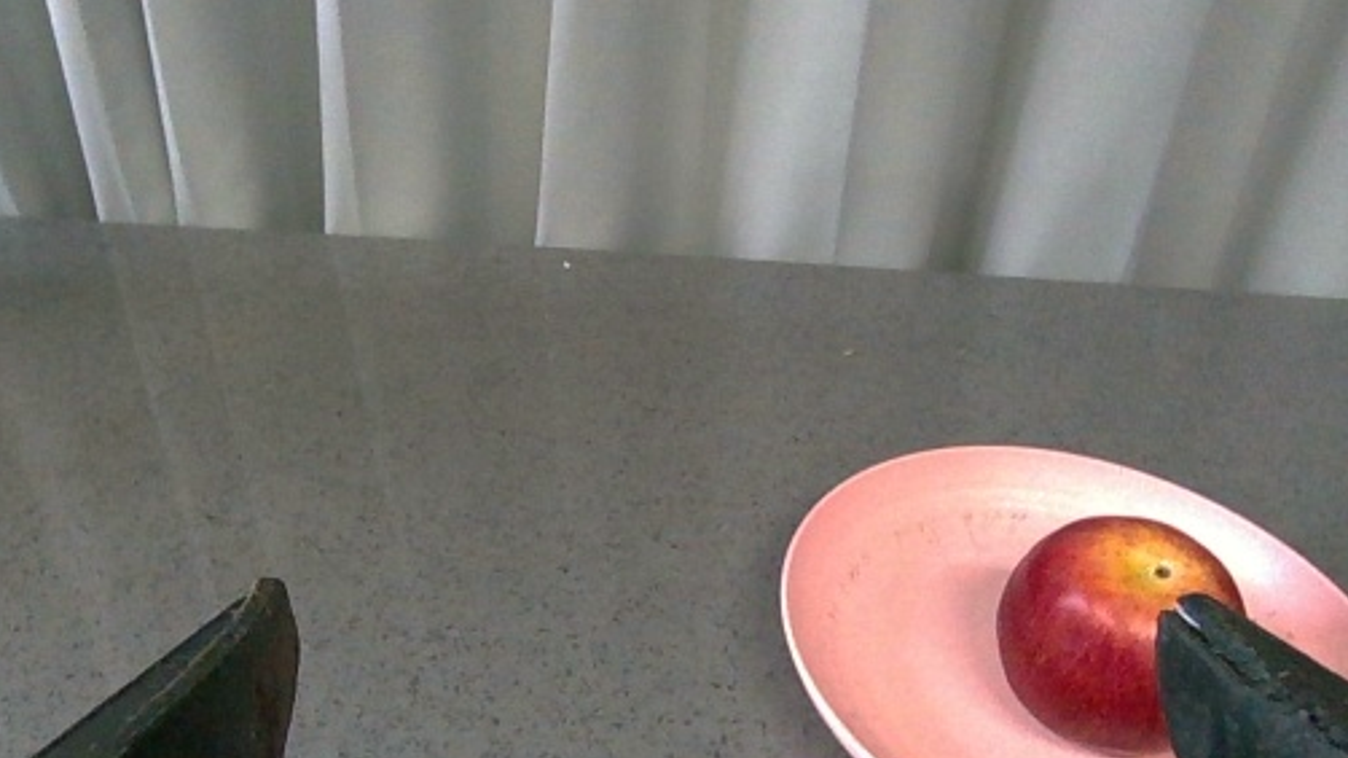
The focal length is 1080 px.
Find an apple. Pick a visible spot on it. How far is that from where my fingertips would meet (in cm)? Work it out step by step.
Where the fingertips would meet: pixel (712, 626), depth ~ 10.2 cm
Apple: pixel (1091, 624), depth ~ 35.4 cm
Ahead = object depth - fingertip depth = 35.4 - 10.2 = 25.2 cm
Right of the fingertips ~ 14.8 cm
Down from the fingertips ~ 5.3 cm
Distance = sqrt(ahead**2 + right**2 + down**2) = sqrt(25.2**2 + 14.8**2 + 5.3**2) = 29.7 cm
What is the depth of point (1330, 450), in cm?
55.4
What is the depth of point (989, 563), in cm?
46.6
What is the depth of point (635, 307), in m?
0.677
